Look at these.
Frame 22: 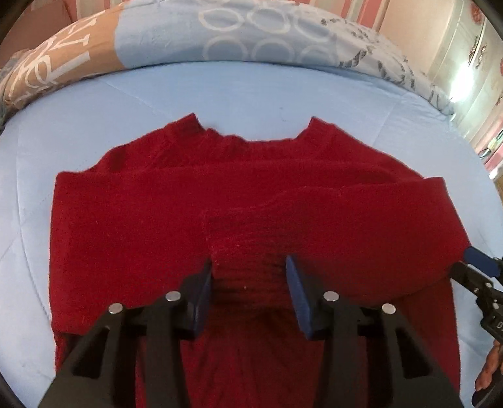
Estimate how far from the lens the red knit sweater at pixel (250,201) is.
152 millimeters

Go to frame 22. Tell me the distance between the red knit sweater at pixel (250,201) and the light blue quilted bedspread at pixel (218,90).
210 millimeters

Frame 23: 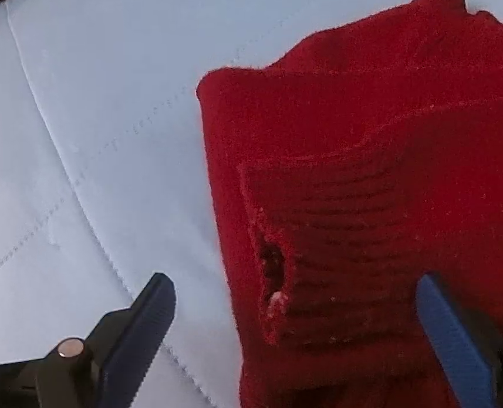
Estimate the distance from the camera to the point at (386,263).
117 millimeters

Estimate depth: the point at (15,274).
188 millimeters

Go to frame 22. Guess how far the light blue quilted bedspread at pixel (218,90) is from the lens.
266 millimeters

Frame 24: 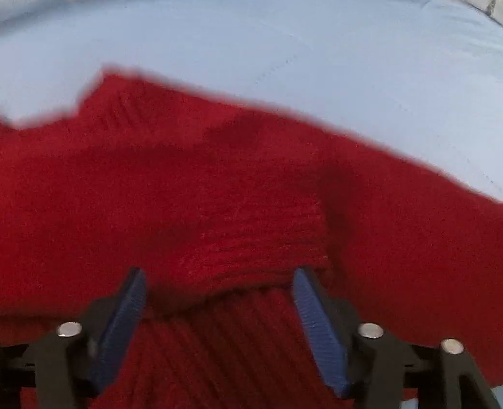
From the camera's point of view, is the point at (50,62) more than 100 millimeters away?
yes

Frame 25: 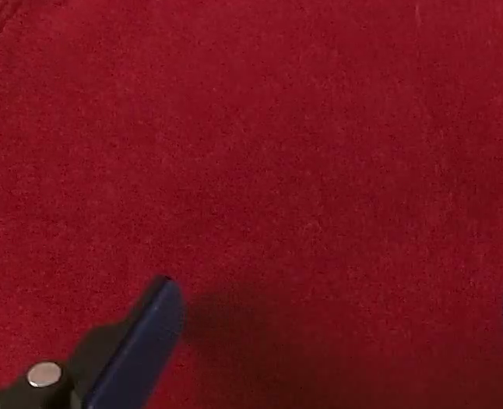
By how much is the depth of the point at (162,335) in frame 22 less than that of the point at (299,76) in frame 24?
159 millimeters

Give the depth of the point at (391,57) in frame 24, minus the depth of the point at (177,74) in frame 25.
87 millimeters

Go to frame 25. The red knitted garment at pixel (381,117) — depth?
136 millimeters

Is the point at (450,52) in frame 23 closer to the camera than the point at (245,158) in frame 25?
no

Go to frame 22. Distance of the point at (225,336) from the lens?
108 millimeters

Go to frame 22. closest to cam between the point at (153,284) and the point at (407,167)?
the point at (153,284)

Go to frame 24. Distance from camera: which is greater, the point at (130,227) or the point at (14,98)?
the point at (14,98)

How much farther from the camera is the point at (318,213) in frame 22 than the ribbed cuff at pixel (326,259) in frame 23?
27 millimeters

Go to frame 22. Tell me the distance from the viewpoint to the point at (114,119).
216 millimeters

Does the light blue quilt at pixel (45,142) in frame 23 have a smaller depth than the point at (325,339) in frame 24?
no

